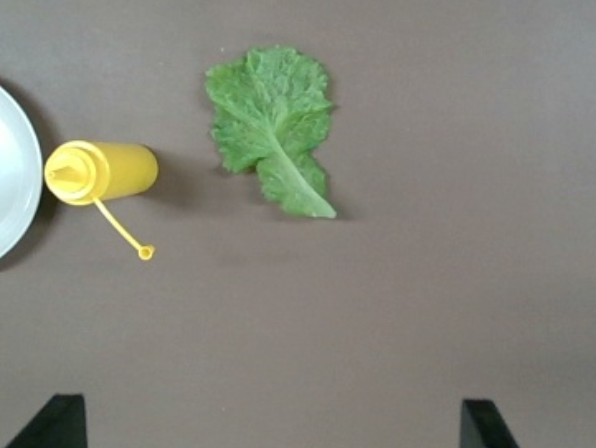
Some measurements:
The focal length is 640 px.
[request] If y coordinates were measured upward from the bottom edge of the photo, which of the yellow squeeze bottle at (88, 171) or the lettuce leaf would have the smaller y?
[reply] The yellow squeeze bottle
[request] If motion from the lettuce leaf's position to the yellow squeeze bottle at (88, 171)'s position continued one more equal step, would it end up to the right or left of the yellow squeeze bottle at (88, 171)?
[reply] Left
[request] With image x growing to the right, if the target is the yellow squeeze bottle at (88, 171) and the gripper is at the lettuce leaf, is the error (target x minus gripper x) negative or positive?
[reply] Negative
[request] If the gripper ignored the item closer to the image's top edge, which of the yellow squeeze bottle at (88, 171) or the lettuce leaf would it pick?
[reply] The yellow squeeze bottle
